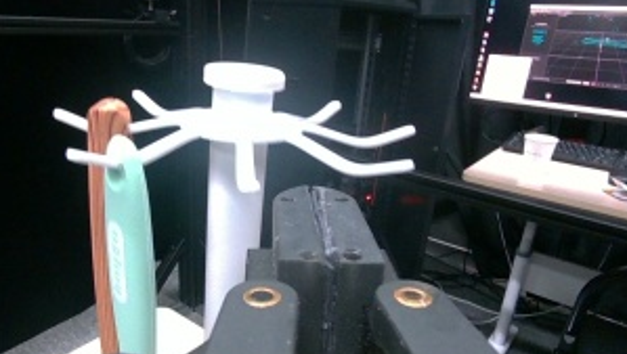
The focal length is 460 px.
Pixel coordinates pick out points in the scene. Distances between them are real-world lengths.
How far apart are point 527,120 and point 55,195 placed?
1.598m

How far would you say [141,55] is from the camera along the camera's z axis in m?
1.414

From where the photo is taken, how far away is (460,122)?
182.0 centimetres

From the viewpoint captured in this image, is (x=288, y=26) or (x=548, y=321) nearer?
(x=288, y=26)

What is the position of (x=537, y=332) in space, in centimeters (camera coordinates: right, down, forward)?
(85.7, 59.8, 180.4)

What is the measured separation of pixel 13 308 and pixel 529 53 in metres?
1.717

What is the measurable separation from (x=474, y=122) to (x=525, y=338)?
0.835 meters

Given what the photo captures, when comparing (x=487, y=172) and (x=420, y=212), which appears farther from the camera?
(x=420, y=212)

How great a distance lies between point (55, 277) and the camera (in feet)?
4.481

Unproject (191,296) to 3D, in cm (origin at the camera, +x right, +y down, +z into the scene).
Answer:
(-48.1, 47.1, 174.4)

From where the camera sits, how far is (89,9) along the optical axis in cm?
125.5

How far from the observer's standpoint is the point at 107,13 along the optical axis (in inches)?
51.35

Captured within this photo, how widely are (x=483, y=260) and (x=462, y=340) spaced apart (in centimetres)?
217.2

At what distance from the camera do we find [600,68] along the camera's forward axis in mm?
1347

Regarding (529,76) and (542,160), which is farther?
(529,76)

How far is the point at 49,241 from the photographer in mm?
1317

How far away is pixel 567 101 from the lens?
1.400 m
